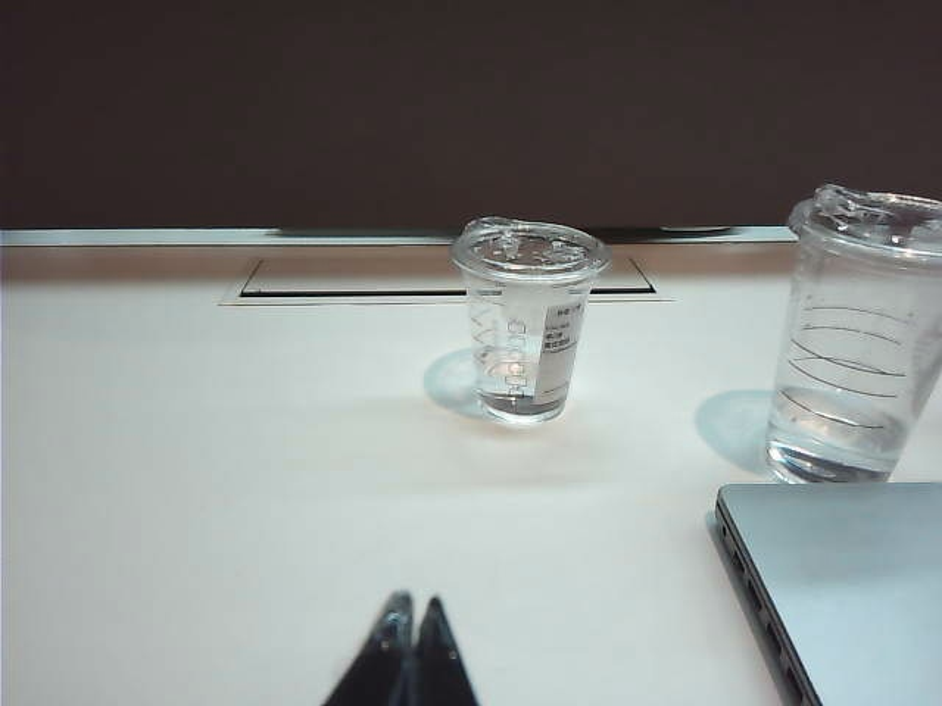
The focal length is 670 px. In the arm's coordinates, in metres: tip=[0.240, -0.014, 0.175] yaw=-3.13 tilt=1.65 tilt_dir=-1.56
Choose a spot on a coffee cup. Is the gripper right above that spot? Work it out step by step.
Coffee cup: pixel (857, 343)
Spot straight below the gripper: below the picture
Error right in the picture ≈ 0.184 m
Error up in the picture ≈ 0.220 m
Picture right, in the arm's axes = (cos(yaw), sin(yaw)) = (cos(-3.13), sin(-3.13)) = (-1.000, -0.012)
Picture up, in the arm's axes = (-sin(yaw), cos(yaw)) = (0.012, -1.000)
Move = error right × picture right + error up × picture up = 0.184 × (-1.000, -0.012) + 0.220 × (0.012, -1.000) = (-0.181, -0.222) m
New position = tip + move = (0.240, -0.014) + (-0.181, -0.222) = (0.059, -0.236) m
Length of the move = √((-0.181)² + (-0.222)²) = 0.286 m
Lined up (within 0.02 m)? 0.286 ≥ 0.02, so no
